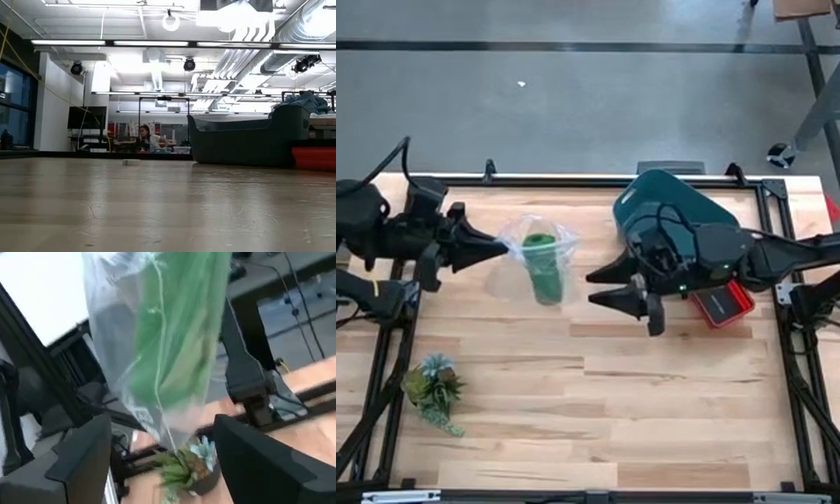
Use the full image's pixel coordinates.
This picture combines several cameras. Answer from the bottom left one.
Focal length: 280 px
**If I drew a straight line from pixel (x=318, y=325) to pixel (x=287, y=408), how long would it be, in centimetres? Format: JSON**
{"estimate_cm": 225.7}

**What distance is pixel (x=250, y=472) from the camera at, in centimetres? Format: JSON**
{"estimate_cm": 8.1}

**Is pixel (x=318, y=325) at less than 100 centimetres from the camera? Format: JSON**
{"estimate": false}

